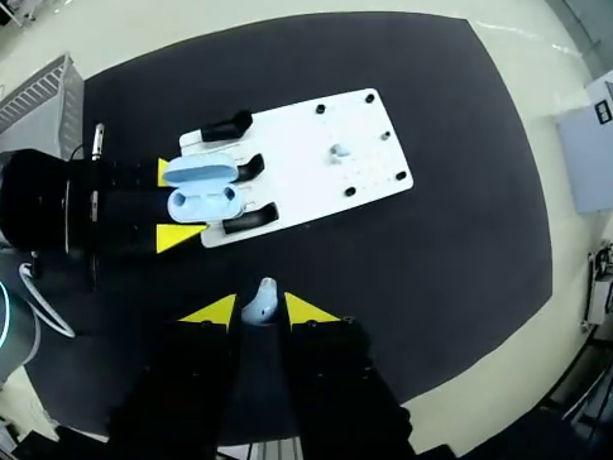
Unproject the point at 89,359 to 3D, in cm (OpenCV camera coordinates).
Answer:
(-33.5, 22.7, 28.7)

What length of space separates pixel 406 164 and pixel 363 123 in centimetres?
8.5

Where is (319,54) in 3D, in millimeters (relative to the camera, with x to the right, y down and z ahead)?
(28, -272, 355)

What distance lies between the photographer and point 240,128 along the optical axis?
0.304m

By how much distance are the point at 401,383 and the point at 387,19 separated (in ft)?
2.092

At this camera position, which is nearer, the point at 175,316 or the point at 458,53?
the point at 175,316

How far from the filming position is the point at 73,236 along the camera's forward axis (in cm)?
13.9

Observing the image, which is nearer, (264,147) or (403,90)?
(264,147)

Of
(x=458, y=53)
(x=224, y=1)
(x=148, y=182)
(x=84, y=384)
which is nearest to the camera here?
(x=148, y=182)

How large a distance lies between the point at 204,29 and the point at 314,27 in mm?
190

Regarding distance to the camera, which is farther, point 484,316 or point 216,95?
point 484,316

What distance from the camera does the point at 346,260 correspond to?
34.8cm

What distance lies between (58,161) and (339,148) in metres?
0.296

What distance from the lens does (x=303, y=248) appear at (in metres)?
0.340

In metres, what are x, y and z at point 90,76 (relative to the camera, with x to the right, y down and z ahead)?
(-0.383, -0.271, 0.302)

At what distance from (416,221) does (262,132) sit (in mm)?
249

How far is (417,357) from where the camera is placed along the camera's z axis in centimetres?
36.0

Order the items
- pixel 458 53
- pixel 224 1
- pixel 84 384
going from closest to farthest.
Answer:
1. pixel 84 384
2. pixel 224 1
3. pixel 458 53

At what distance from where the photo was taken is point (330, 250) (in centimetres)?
34.5

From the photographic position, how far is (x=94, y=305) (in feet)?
0.967

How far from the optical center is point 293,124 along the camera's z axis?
0.338 metres

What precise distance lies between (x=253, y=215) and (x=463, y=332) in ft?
1.277

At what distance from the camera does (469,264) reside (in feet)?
1.234
